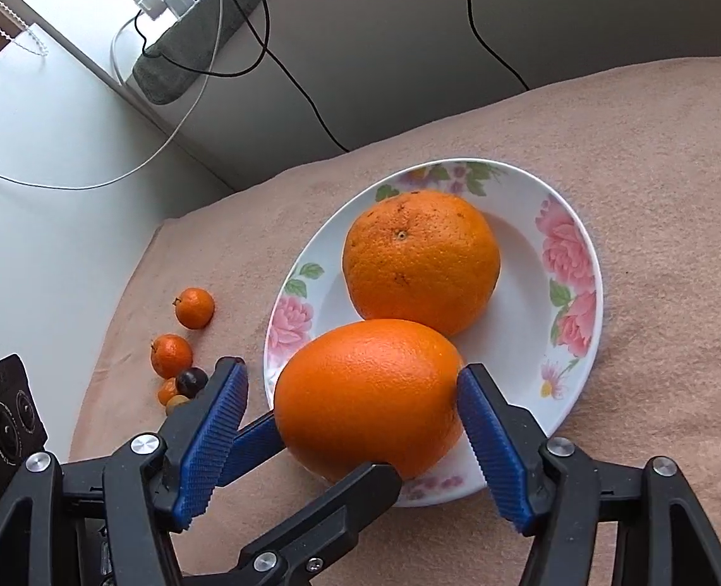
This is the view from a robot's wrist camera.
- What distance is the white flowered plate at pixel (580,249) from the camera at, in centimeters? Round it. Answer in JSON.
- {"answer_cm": 14}
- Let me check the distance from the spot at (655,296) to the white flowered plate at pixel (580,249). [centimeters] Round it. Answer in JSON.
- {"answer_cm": 5}
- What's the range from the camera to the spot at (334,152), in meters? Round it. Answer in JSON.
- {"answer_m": 0.51}
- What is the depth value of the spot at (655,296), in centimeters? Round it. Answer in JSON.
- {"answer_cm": 14}
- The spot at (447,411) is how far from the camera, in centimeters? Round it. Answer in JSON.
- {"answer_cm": 12}
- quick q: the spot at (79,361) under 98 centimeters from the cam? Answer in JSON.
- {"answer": true}
